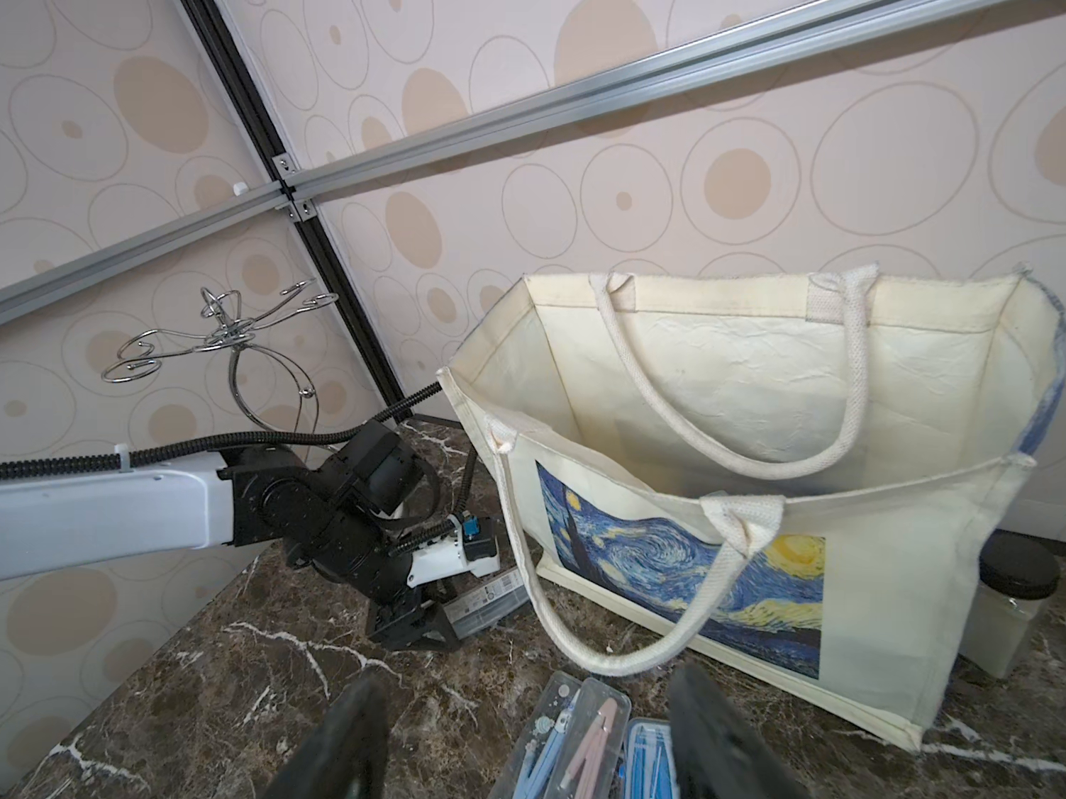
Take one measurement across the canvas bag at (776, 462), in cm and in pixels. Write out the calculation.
Physical span ≈ 33.5 cm
Opposite edges: (441, 382), (1000, 517)
Span in pixels = sqrt((1000 - 441)^2 + (517 - 382)^2) = 575 px
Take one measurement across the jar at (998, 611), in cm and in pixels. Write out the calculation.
Physical span ≈ 10.3 cm
Opposite edges: (974, 661), (1033, 540)
Span in pixels = sqrt((1033 - 974)^2 + (661 - 540)^2) = 135 px
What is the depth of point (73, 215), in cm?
57.1
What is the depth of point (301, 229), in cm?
77.9
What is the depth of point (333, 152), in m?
0.677
